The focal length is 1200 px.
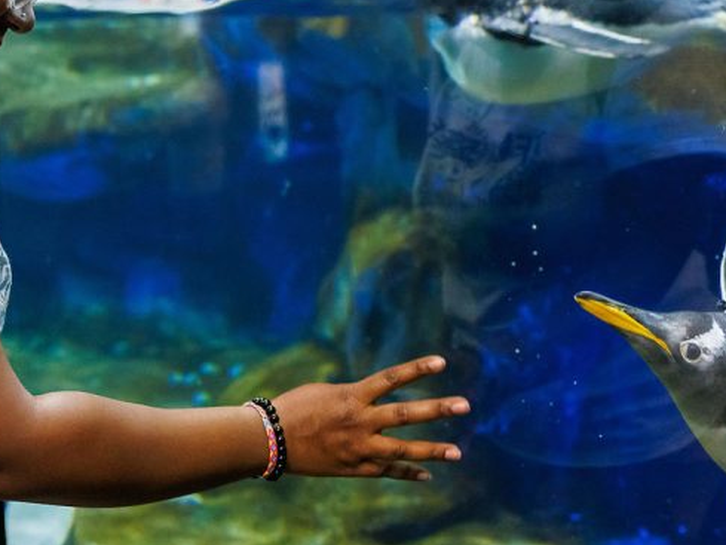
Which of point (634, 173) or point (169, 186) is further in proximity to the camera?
point (169, 186)

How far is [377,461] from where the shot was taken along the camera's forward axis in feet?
4.51

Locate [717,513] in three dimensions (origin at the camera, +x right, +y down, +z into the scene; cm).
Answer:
(93, 63, 313)

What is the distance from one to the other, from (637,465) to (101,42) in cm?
255

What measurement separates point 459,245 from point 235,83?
3.28 ft

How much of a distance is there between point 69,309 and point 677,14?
2725 millimetres

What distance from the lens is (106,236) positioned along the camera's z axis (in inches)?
183

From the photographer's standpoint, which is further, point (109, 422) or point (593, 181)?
point (593, 181)

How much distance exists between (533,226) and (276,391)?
1.56 meters

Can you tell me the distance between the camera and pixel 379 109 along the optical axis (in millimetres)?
3878

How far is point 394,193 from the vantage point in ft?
12.7

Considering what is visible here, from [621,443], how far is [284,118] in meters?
1.51

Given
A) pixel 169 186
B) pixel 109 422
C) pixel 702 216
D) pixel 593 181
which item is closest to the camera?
pixel 109 422

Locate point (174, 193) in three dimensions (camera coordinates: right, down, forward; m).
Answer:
(-0.68, -0.29, 4.37)

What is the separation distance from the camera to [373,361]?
4.14 meters

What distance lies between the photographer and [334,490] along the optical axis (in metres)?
4.23

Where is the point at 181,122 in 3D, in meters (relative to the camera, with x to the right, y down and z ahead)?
(-0.64, -0.53, 4.24)

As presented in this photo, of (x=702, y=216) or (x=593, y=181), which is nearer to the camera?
(x=702, y=216)

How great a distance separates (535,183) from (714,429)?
1266 mm

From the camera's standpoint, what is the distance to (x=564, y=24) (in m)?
3.35

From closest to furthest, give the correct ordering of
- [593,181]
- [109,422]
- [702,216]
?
[109,422] → [702,216] → [593,181]

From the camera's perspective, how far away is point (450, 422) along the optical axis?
3.83 m

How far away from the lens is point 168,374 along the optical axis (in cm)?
496
